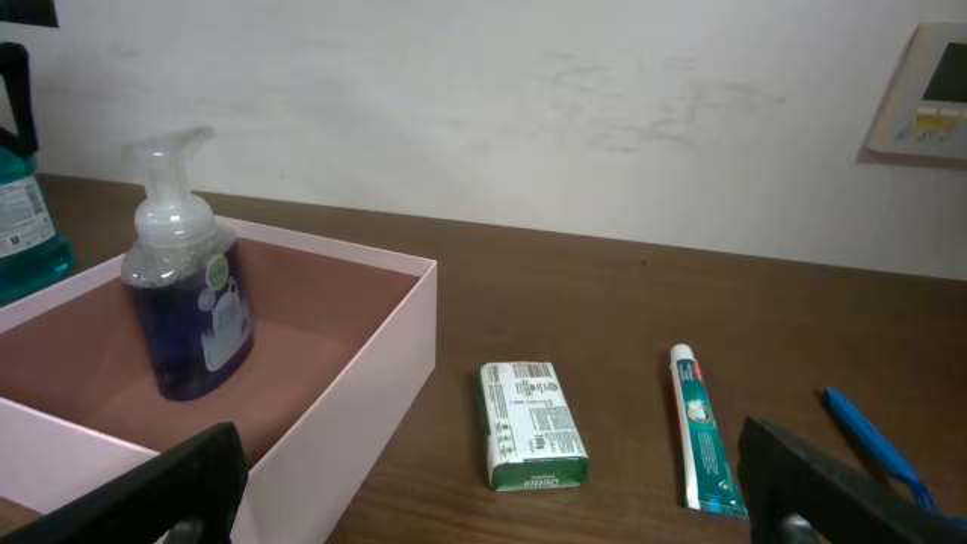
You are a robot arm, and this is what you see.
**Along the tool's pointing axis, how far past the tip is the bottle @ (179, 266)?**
Roughly 19.6 centimeters.

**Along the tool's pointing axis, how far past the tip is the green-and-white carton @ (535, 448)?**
Roughly 14.2 centimeters.

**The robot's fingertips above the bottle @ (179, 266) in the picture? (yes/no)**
No.

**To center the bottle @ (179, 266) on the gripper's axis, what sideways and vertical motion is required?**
To center the bottle @ (179, 266) on the tool axis, the gripper moves 18.3 centimeters to the left and 4.9 centimeters down.

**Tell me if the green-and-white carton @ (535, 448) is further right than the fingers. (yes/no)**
yes

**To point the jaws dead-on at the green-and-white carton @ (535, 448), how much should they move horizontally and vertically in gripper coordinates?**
Shift 3.1 centimeters to the right and 13.8 centimeters down.

